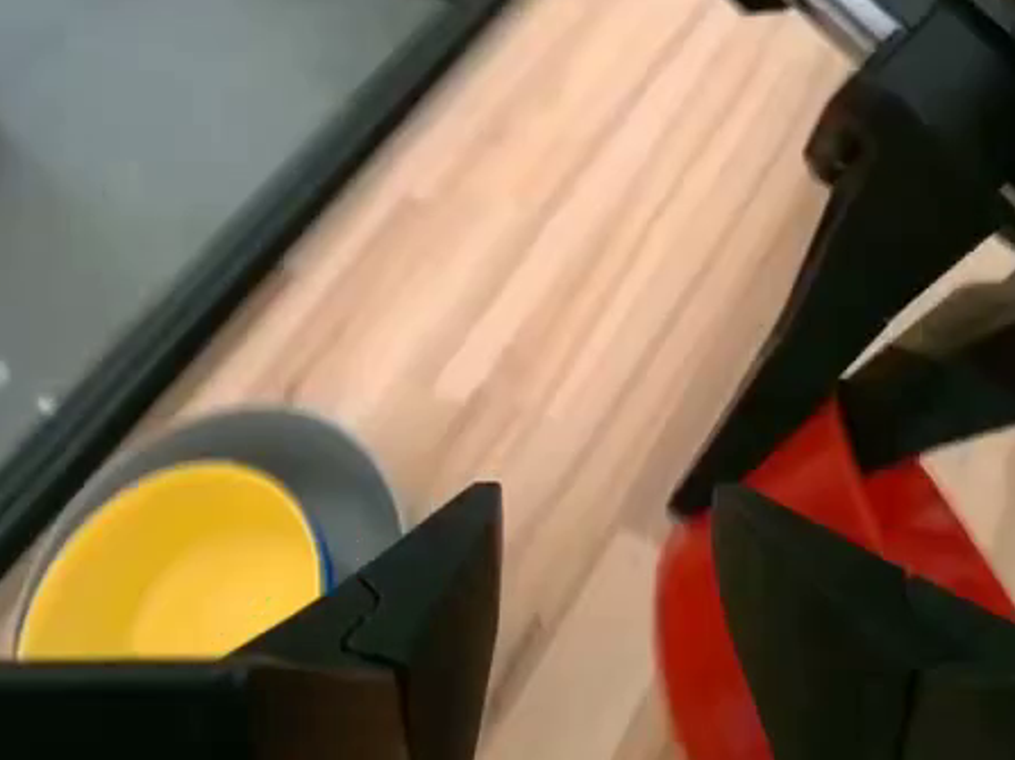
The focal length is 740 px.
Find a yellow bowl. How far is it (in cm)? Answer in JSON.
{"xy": [182, 570], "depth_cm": 32.5}
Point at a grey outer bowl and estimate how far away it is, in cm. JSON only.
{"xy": [289, 443], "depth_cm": 31.6}
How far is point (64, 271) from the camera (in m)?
1.768
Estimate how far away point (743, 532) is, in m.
0.091
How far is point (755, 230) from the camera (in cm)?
40.4
